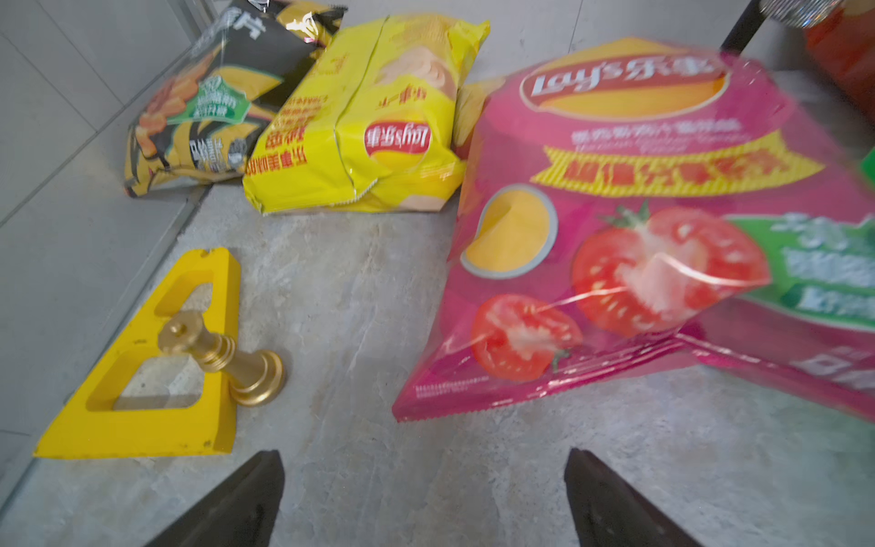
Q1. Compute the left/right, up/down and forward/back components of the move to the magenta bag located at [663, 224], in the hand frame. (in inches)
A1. Right: 3.0 inches, then up: 2.3 inches, then forward: 1.4 inches

